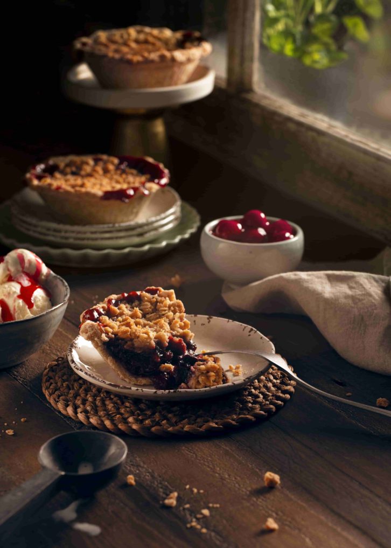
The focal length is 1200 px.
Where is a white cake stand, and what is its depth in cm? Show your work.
Pixel: (137, 108)
Edge pixels: (65, 94), (207, 95)
Span in pixels = √((207 - 65)² + (95 - 94)²) = 142 px
Physical span ≈ 17.3 cm
Distance = focal length × physical span / span in pixels = 1200 × 17.3 / 142 = 146.2 cm
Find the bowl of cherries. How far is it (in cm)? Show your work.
Pixel: (251, 247)
Edge pixels: (201, 250), (302, 244)
Span in pixels = √((302 - 201)² + (250 - 244)²) = 101 px
Physical span ≈ 9.7 cm
Distance = focal length × physical span / span in pixels = 1200 × 9.7 / 101 = 115.2 cm
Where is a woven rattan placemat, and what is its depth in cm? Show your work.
Pixel: (162, 414)
Edge pixels: (46, 398), (281, 407)
Span in pixels = √((281 - 46)² + (407 - 398)²) = 235 px
Physical span ≈ 18.5 cm
Distance = focal length × physical span / span in pixels = 1200 × 18.5 / 235 = 94.5 cm
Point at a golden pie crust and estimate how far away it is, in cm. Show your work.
Pixel: (95, 187)
Edge pixels: (28, 184), (163, 185)
Span in pixels = √((163 - 28)² + (185 - 184)²) = 135 px
Physical span ≈ 14.0 cm
Distance = focal length × physical span / span in pixels = 1200 × 14.0 / 135 = 124.4 cm
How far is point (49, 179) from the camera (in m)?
1.248
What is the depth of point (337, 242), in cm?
129.2
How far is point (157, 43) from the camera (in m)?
1.435
